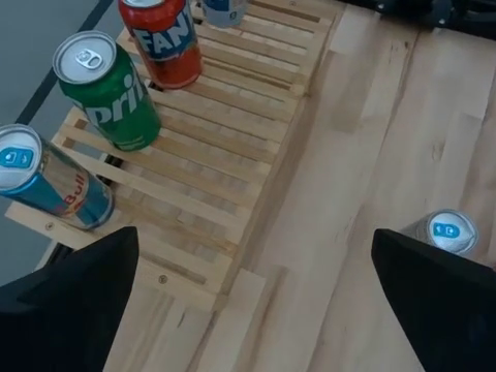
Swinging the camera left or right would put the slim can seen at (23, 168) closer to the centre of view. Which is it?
left
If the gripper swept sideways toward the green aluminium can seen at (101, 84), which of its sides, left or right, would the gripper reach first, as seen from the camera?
right
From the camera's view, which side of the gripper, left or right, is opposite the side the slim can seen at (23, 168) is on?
right
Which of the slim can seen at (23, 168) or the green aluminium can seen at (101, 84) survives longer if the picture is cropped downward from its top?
the slim can
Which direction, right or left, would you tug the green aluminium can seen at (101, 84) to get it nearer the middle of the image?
right
